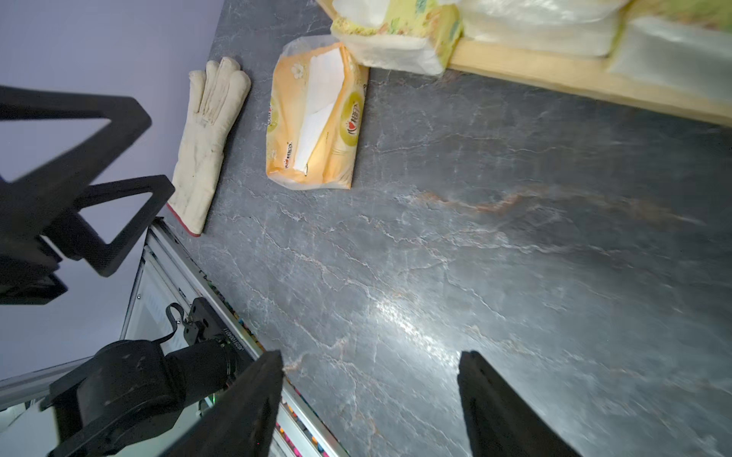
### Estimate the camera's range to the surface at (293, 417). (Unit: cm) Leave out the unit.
29.3

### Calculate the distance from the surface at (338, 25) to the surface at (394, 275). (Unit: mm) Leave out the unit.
199

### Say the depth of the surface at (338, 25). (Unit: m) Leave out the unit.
0.200

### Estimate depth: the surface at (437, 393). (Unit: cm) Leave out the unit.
21.3

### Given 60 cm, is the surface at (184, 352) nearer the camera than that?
yes

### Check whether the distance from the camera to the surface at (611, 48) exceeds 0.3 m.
no

